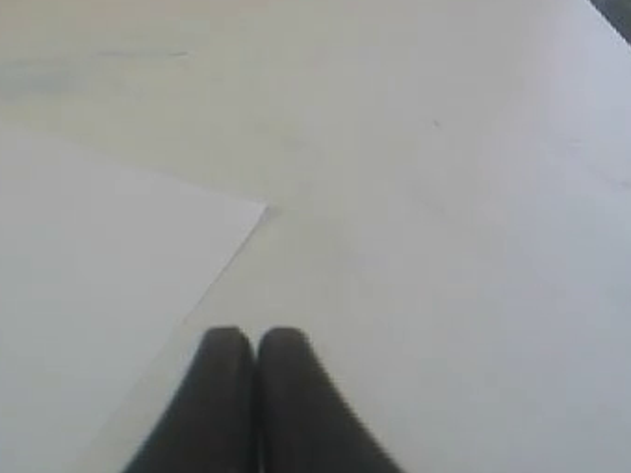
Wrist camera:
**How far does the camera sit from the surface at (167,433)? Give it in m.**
roughly 0.091 m

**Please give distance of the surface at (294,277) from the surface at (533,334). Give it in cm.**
roughly 8.7 cm

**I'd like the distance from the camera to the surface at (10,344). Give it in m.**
roughly 0.316 m

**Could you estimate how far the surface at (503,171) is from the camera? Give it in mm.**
roughly 405 mm

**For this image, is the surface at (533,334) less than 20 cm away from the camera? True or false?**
false

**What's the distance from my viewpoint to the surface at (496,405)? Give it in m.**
roughly 0.309 m

